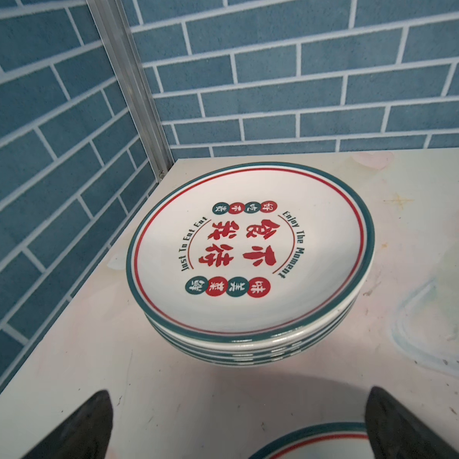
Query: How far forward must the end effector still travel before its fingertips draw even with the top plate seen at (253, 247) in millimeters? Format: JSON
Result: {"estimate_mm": 154}
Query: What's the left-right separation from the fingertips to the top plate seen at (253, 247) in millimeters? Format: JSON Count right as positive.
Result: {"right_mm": 17}
